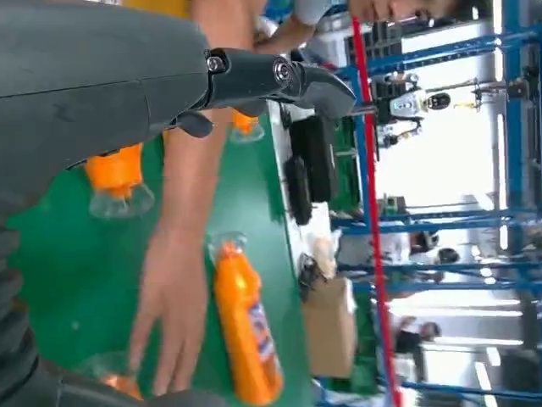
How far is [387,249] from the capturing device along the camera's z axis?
278.4 cm

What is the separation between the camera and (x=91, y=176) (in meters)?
0.358

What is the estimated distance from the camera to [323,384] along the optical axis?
2896mm

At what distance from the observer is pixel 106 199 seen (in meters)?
0.370

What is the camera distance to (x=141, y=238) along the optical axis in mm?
434
